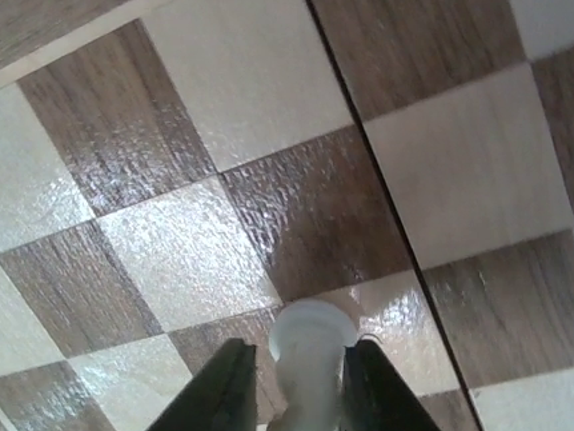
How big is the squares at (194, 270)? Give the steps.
True size ≈ 2.9 cm
Edges: (157, 198), (219, 318)
Size in the image = sqrt((219 - 157)^2 + (318 - 198)^2) = 135 px
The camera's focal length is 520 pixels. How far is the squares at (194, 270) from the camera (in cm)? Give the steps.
Depth = focal length * true size / size in the image = 520 * 2.9 / 135 = 11.2 cm
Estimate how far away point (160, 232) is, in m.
0.106
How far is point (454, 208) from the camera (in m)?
0.093
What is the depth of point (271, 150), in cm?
9.5
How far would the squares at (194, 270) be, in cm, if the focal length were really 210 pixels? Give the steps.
Depth = focal length * true size / size in the image = 210 * 2.9 / 135 = 4.5 cm
